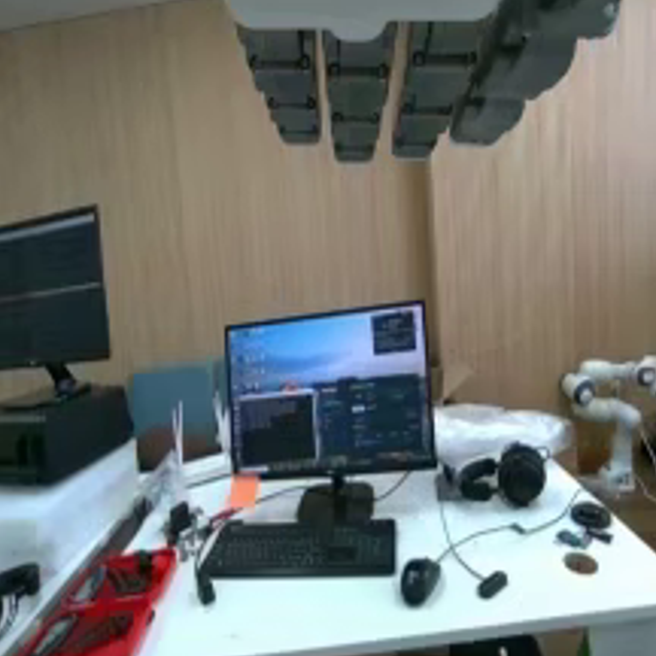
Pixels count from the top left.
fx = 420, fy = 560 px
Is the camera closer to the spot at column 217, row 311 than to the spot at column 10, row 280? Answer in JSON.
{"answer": false}
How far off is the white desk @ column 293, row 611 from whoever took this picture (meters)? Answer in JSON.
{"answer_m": 0.81}
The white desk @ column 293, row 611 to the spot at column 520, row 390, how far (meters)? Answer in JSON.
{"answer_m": 2.19}
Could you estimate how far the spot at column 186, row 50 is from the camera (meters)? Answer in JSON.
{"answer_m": 2.75}
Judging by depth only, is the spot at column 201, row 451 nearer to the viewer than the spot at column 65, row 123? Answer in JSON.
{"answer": true}
